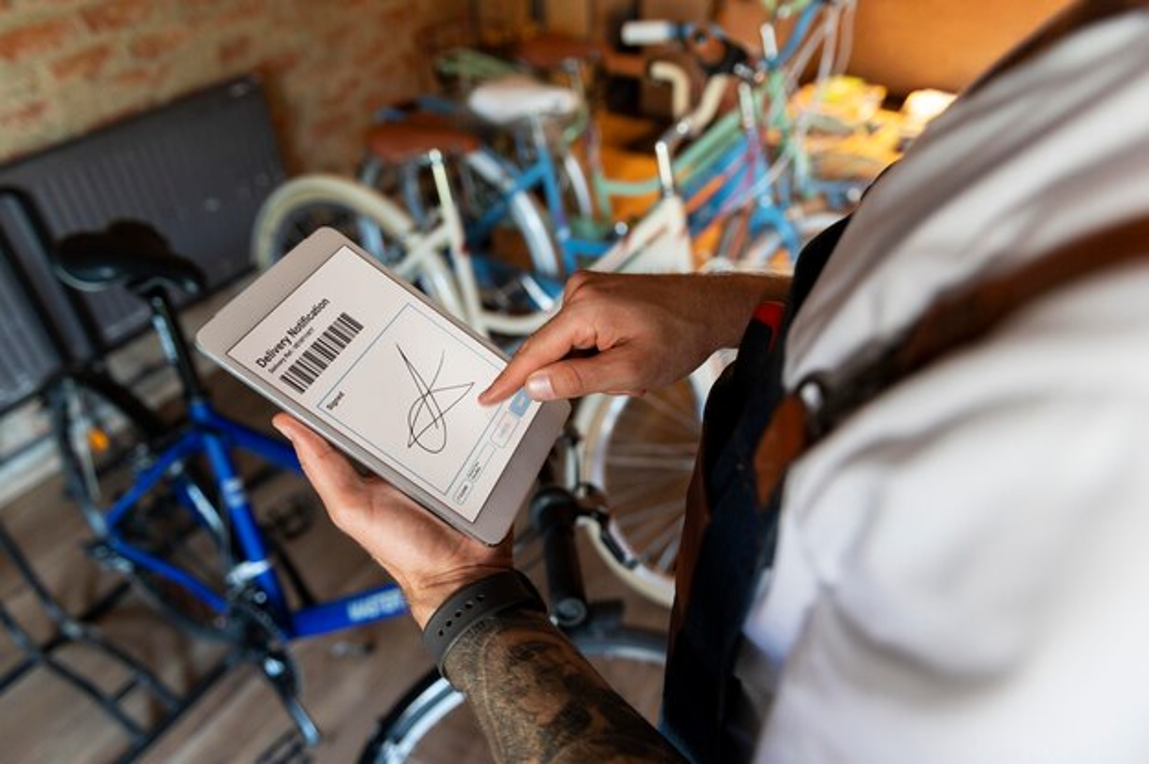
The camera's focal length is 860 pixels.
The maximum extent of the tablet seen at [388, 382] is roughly 0.185 metres.
